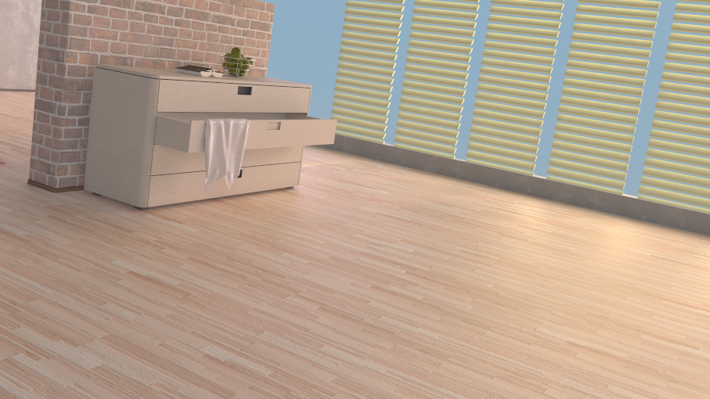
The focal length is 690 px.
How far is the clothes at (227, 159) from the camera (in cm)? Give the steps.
Opposite edges: (227, 118), (227, 190)
Actual size ≈ 32.9 cm
Size in pixels = 190 - 118 = 72 px
Depth = focal length * actual size / size in pixels = 690 * 32.9 / 72 = 315.3 cm
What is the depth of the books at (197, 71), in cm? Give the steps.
Opposite edges: (177, 67), (223, 75)
Actual size ≈ 23.2 cm
Size in pixels = sqrt((223 - 177)^2 + (75 - 67)^2) = 47 px
Depth = focal length * actual size / size in pixels = 690 * 23.2 / 47 = 340.6 cm
